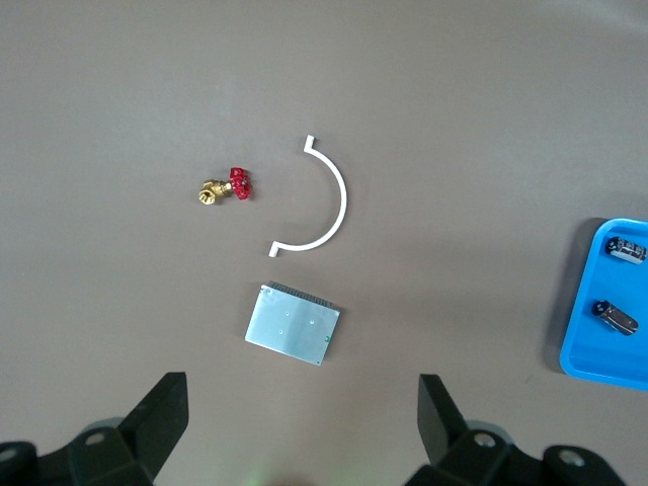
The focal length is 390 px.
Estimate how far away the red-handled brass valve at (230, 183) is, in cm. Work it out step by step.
Actual size: about 7.2 cm
Edges: (203, 188), (249, 181)
Apparent size = sqrt((249 - 203)^2 + (188 - 181)^2) = 47 px
Distance = focal length * actual size / apparent size = 390 * 7.2 / 47 = 59.7 cm
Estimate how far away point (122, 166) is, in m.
0.634
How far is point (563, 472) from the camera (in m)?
0.091
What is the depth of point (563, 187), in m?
0.612
